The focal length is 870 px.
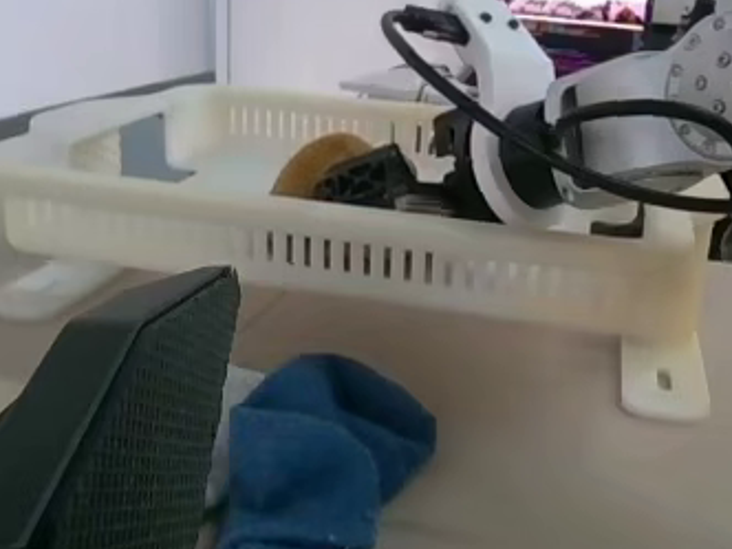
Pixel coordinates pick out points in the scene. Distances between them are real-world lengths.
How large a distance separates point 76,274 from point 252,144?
18.5cm

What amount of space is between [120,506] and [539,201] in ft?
1.01

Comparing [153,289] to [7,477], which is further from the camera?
[153,289]

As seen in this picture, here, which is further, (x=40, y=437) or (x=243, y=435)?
(x=243, y=435)

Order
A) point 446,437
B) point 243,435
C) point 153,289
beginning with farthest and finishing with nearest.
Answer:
1. point 446,437
2. point 243,435
3. point 153,289

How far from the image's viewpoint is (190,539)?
0.285 feet

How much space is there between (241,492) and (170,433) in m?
0.24

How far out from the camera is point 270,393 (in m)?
0.36

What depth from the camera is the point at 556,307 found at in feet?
1.22

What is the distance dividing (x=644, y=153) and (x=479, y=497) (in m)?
0.15

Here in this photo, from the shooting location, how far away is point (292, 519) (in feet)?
1.01

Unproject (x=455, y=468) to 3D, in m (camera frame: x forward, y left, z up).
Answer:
(0.375, -0.039, -0.083)

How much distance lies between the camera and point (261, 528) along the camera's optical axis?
0.30 m

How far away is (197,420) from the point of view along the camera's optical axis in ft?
0.30

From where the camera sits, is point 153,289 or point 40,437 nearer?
point 40,437

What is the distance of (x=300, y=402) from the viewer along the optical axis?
14.20 inches

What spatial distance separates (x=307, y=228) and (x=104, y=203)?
0.335ft

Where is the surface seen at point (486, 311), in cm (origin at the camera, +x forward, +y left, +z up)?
(38.6, -5.4, -1.7)

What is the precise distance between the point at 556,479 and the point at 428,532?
0.07m

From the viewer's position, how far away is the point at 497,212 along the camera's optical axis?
1.200 ft

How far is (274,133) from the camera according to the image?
65.8 cm

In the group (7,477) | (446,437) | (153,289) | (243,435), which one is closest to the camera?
(7,477)

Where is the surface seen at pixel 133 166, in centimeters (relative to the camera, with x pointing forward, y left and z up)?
(59.0, 15.3, 7.2)
